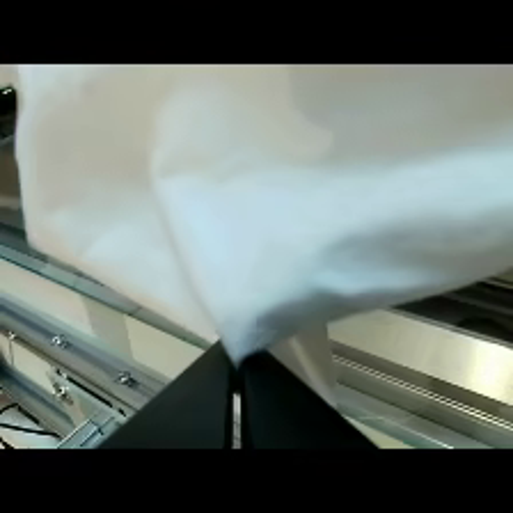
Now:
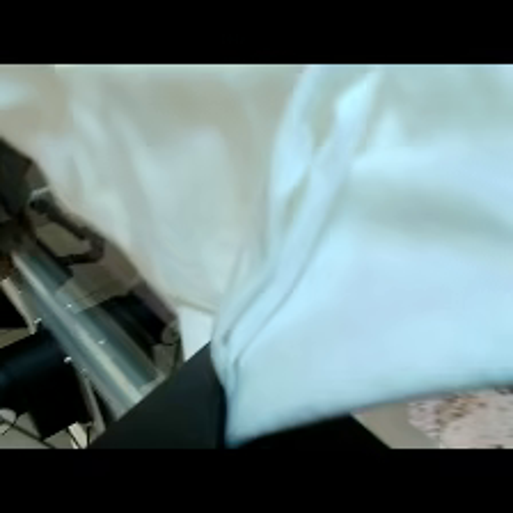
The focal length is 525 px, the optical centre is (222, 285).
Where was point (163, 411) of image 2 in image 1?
on the gripper
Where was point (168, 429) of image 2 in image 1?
on the gripper
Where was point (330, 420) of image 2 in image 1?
on the gripper
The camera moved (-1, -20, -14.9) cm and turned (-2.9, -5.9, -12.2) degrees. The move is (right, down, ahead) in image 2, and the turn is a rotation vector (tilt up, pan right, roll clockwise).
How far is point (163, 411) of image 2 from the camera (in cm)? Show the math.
In image 1: it moves with the camera, so can't triangulate
Depth ≈ 11.2 cm
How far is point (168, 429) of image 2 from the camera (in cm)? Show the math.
In image 1: it moves with the camera, so can't triangulate
Depth ≈ 10.4 cm
